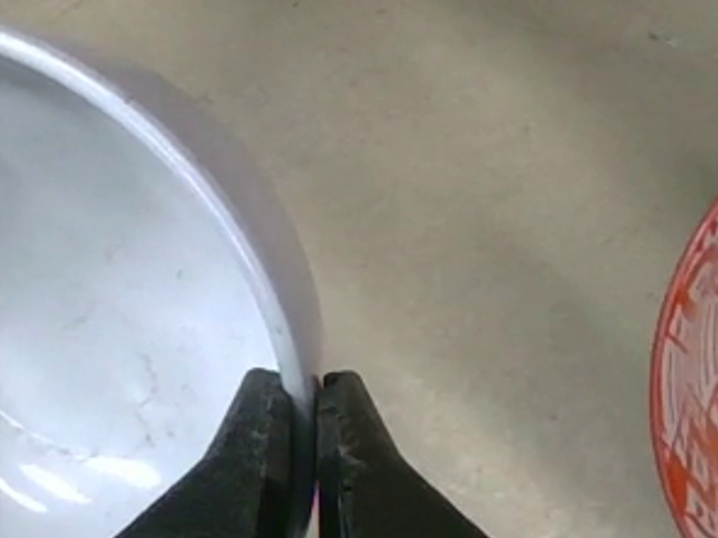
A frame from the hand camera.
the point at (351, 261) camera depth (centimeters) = 29.2
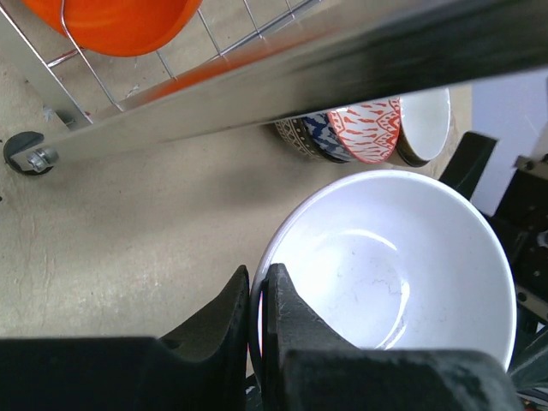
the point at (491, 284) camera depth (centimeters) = 15.0
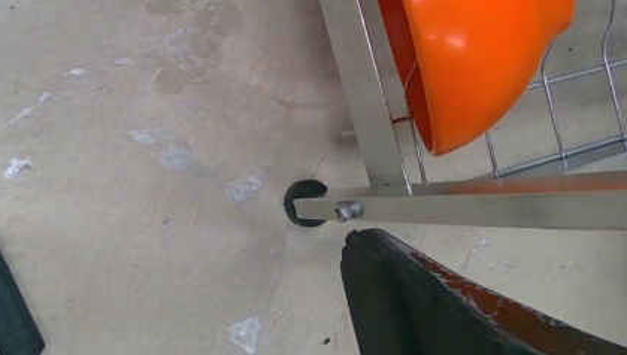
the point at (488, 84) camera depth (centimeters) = 23.8
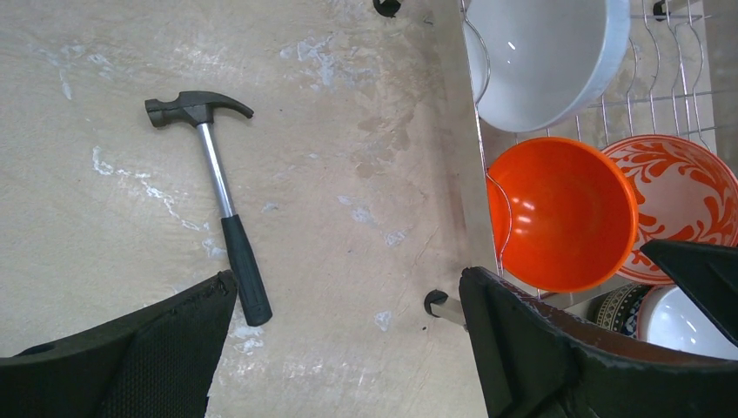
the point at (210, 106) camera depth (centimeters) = 25.0
